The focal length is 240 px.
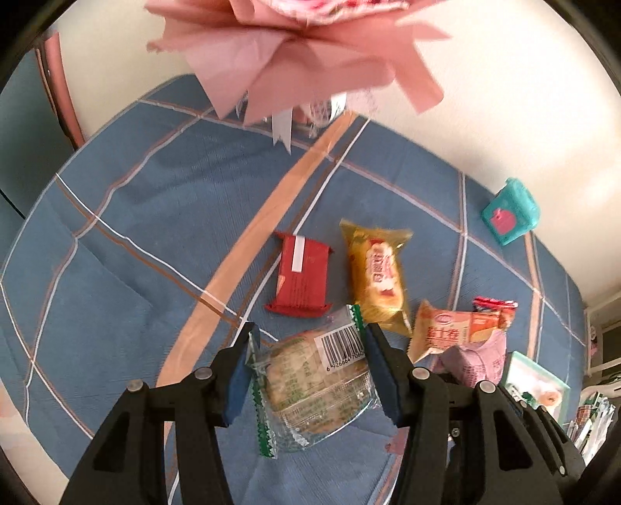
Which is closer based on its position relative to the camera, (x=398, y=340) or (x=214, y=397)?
(x=214, y=397)

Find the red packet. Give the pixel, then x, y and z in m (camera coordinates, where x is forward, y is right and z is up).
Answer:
[303,280], at (0.192, -0.005, -0.011)

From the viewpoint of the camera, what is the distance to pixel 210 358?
0.174m

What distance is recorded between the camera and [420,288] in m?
0.233

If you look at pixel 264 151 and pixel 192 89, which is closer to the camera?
pixel 264 151

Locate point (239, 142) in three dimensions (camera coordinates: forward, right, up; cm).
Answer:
(27.1, -9.1, 16.0)

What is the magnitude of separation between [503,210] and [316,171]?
28.9 centimetres

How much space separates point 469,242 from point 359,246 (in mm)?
189

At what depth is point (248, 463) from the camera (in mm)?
143

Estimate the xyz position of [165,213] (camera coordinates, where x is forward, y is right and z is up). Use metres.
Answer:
(0.215, -0.151, 0.056)

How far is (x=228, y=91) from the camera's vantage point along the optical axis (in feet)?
0.546

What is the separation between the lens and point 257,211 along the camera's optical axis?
23.4cm

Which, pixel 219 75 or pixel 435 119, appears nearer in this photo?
pixel 219 75

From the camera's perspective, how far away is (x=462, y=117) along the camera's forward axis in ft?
0.897

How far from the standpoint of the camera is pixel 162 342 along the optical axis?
0.169m

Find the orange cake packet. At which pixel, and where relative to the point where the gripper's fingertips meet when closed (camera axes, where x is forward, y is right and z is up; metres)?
(457, 330), offset (0.052, 0.135, -0.024)

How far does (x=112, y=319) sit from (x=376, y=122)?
46.2 cm

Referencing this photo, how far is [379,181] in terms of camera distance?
282mm

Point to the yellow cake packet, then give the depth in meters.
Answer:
[380, 276], 0.186 meters

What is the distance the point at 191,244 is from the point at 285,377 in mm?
167

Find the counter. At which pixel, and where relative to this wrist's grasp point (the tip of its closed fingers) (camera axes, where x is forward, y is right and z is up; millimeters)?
(136, 241), offset (66, -177, 60)
